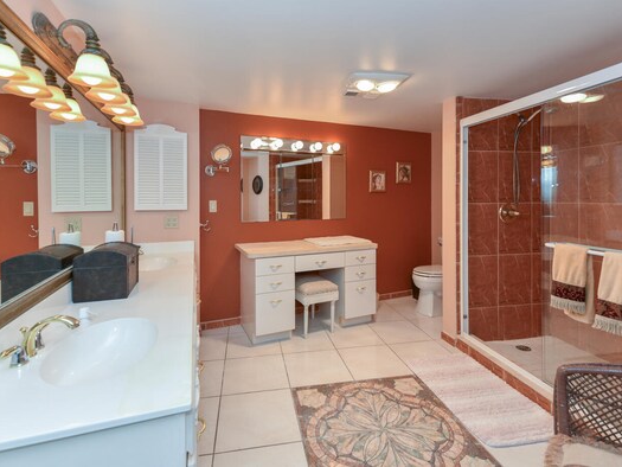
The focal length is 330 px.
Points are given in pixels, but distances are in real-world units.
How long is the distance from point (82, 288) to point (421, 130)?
3.70 metres

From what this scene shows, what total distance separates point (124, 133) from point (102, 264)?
1579mm

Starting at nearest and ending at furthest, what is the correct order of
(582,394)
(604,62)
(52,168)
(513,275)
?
1. (582,394)
2. (52,168)
3. (604,62)
4. (513,275)

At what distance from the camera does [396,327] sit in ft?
10.4

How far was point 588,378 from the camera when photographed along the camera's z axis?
1.04m

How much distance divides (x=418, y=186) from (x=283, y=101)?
205cm

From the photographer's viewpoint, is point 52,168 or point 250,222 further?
point 250,222

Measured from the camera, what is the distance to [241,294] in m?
3.24

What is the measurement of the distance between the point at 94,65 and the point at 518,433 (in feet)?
8.61

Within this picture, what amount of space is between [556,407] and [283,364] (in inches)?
71.2

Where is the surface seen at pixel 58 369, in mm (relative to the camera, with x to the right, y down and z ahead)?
(-762, 410, 1022)

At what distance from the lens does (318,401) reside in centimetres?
203

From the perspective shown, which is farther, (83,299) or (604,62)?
(604,62)

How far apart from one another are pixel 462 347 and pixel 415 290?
4.25ft

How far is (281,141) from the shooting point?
331 cm

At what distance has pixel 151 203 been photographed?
274cm

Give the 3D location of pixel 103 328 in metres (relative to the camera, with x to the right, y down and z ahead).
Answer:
(-0.74, 0.34, 1.21)

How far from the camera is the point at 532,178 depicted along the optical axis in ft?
9.16

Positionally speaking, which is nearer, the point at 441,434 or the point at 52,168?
the point at 52,168

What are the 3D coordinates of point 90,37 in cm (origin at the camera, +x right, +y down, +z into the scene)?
(-91, -82, 140)

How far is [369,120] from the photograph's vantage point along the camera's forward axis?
3.45 metres

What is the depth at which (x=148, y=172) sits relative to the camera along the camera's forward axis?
107 inches

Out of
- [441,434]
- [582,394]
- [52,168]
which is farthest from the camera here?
[441,434]
